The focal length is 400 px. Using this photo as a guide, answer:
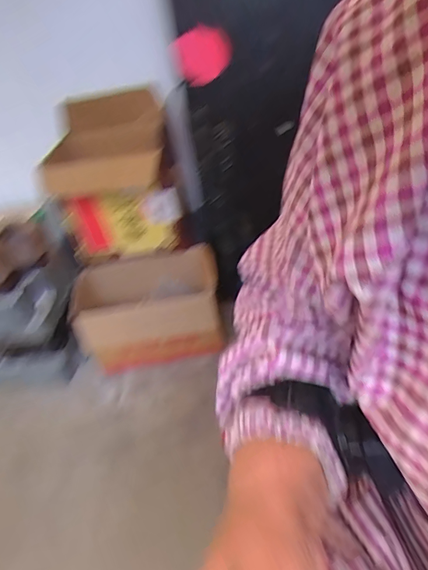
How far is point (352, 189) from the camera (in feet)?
0.56

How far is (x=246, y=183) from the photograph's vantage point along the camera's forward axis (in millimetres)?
945

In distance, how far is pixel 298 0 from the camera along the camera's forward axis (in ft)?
2.49

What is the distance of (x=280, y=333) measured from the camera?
284mm

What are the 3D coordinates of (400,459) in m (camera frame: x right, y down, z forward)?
(0.088, 0.083, 0.191)

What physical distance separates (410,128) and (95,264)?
2.981ft

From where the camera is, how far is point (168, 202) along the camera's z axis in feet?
2.82

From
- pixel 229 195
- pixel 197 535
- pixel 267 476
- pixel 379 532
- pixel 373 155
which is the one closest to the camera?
pixel 373 155

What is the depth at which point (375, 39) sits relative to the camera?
0.16 meters

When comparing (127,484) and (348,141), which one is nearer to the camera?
(348,141)

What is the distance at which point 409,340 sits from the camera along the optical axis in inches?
7.33

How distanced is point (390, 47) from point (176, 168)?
2.497 feet

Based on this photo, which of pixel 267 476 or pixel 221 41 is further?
pixel 221 41

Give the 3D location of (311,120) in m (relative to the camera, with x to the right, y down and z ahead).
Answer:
(0.052, -0.087, 0.214)

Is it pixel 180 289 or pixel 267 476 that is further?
pixel 180 289

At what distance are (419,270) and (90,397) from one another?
868 mm

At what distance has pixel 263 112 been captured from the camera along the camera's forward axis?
86.3cm

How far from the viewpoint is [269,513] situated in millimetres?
200

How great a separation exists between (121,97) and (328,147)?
810 millimetres

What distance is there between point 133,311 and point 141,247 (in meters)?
0.17

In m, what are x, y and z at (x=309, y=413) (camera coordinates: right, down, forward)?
(0.057, 0.077, 0.243)

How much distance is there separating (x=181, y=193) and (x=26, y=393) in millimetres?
568

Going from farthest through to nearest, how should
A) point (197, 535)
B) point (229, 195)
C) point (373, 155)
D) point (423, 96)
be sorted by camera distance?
point (229, 195)
point (197, 535)
point (373, 155)
point (423, 96)
